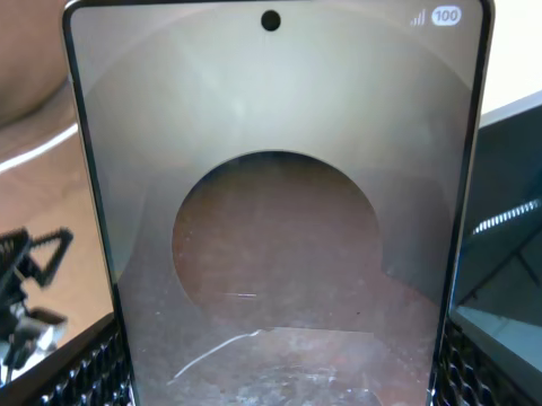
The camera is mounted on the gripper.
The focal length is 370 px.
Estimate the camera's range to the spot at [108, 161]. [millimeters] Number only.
76
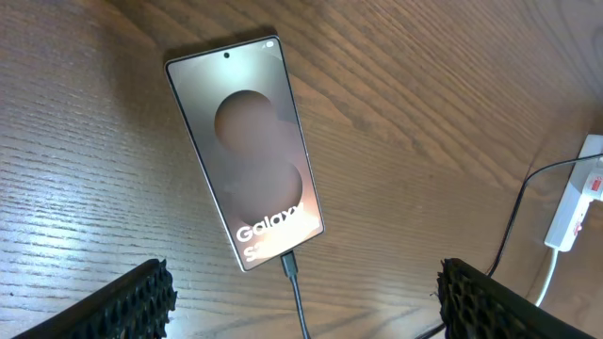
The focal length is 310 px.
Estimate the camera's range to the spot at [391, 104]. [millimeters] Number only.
283
